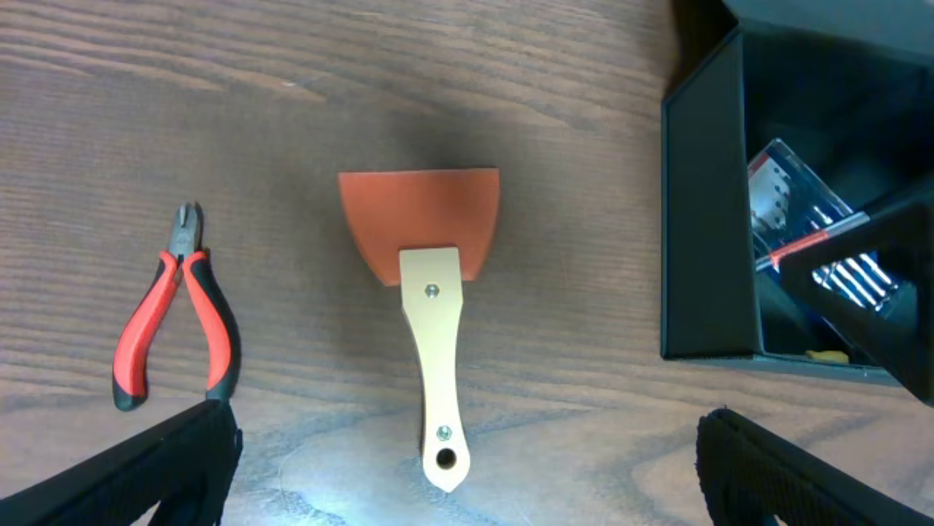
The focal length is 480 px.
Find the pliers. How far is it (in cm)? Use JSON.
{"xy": [186, 256], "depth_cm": 25.3}
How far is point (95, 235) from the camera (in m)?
0.258
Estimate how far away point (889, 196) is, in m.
0.335
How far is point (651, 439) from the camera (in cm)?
27.8
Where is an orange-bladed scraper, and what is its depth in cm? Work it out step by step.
Location: (419, 212)
Edges: (418, 172), (428, 478)
Apparent size = sqrt((428 - 418)^2 + (478 - 172)^2) = 306 px
True size: about 17.1 cm
Distance = focal length * true size / apparent size = 480 * 17.1 / 306 = 26.8 cm
